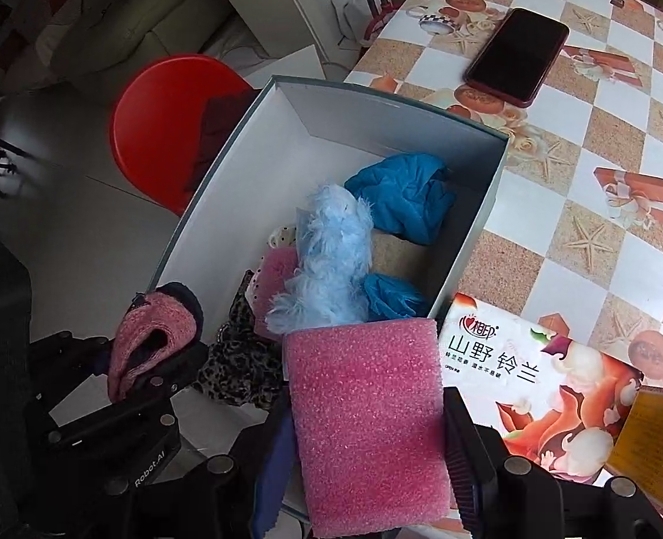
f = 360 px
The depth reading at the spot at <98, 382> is 1.164 m.
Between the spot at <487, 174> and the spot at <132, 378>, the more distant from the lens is the spot at <487, 174>.
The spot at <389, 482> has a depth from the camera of 0.096 m.
